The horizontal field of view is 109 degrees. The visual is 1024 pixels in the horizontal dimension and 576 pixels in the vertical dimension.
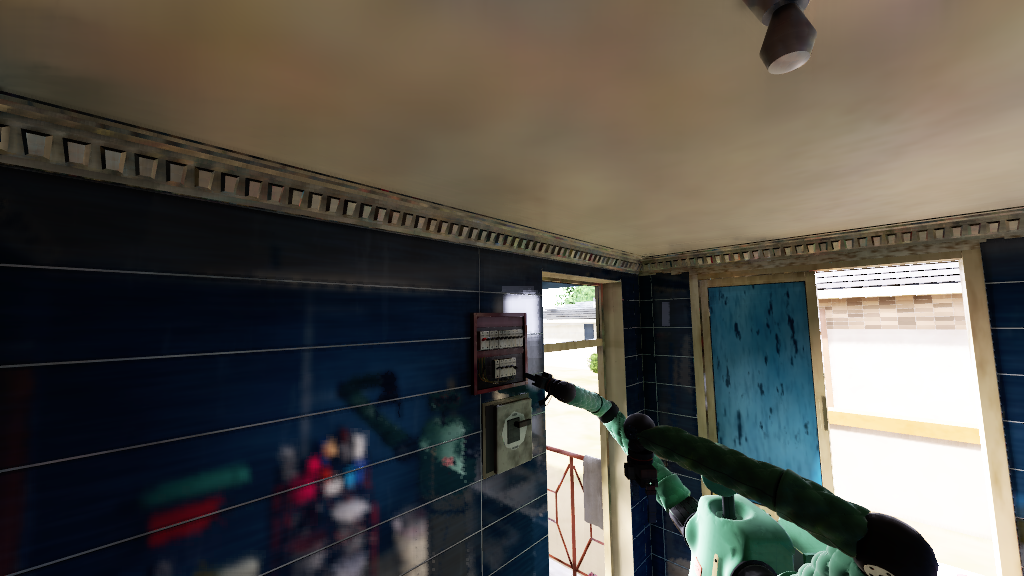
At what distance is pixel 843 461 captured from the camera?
4858 mm

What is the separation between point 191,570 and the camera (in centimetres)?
88.8

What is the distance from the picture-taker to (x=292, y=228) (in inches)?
43.34

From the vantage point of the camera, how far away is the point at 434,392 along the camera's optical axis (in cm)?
141.8

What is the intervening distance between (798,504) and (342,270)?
1.309 metres

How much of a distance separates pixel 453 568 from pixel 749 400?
1.933 m

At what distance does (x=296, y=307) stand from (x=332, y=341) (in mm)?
150

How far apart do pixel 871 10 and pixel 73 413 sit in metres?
1.608

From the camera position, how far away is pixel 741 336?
231.0cm

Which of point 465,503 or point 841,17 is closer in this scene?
point 841,17

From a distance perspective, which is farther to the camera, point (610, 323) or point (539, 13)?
point (610, 323)

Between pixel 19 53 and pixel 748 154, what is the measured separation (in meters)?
1.474

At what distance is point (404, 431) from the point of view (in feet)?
4.311

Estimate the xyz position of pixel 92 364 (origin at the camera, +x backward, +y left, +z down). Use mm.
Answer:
(-799, 915, 167)

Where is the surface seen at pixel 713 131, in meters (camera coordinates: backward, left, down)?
(-0.861, -0.474, -0.368)

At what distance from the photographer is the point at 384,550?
123.1 centimetres

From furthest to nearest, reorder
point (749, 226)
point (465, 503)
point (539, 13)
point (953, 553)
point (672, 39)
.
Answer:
1. point (953, 553)
2. point (749, 226)
3. point (465, 503)
4. point (672, 39)
5. point (539, 13)

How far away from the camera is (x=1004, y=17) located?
54.2 centimetres

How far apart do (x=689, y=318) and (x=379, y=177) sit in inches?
86.93

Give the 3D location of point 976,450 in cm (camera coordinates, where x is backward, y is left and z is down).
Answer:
(-410.7, -520.8, 182.2)

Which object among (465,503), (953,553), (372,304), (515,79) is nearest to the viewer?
(515,79)

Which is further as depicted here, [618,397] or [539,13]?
[618,397]

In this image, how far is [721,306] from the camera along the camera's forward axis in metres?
2.397
